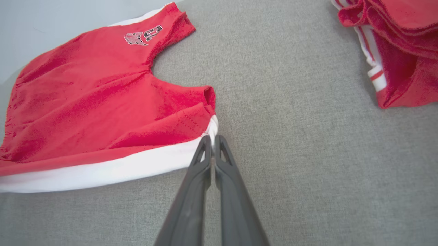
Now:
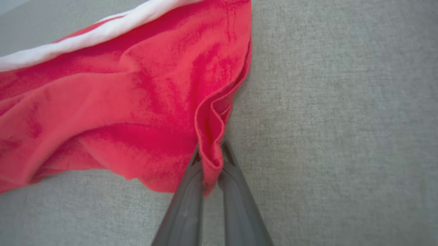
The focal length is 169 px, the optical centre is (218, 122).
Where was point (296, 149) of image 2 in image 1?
[229, 96]
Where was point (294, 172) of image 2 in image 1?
[228, 107]
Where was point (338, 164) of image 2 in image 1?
[249, 99]
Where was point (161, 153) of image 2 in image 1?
[158, 109]
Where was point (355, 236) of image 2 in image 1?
[261, 131]
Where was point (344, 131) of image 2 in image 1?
[251, 84]
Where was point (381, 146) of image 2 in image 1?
[269, 87]
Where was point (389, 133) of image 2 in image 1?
[273, 81]
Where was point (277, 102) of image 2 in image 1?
[219, 77]
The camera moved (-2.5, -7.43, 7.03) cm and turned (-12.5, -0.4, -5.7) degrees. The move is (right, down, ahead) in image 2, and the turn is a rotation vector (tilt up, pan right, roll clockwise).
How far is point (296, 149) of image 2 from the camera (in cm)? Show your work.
Match in image 1: (229, 96)
Lens distortion: small
Corrected for the turn = (229, 96) rotated by (12.5, 0.4, 5.7) degrees = (235, 58)
Disparity in y = 58 - 149 = -91 px
Pixels from centre = 58 - 122 = -64 px
Depth = (focal length · move down - pixels from centre · move ahead) / disparity = (169 · (-7.43) - (-64) · 7.03) / (-91) = (-1255.67 - (-449.92)) / (-91) = -805.75 / (-91) = 8.9 cm
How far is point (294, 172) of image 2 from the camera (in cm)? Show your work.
Match in image 1: (228, 107)
Lens distortion: small
Corrected for the turn = (228, 107) rotated by (12.5, 0.4, 5.7) degrees = (233, 70)
Disparity in y = 70 - 172 = -102 px
Pixels from centre = 70 - 122 = -52 px
Depth = (focal length · move down - pixels from centre · move ahead) / disparity = (169 · (-7.43) - (-52) · 7.03) / (-102) = (-1255.67 - (-365.56)) / (-102) = -890.11 / (-102) = 8.7 cm
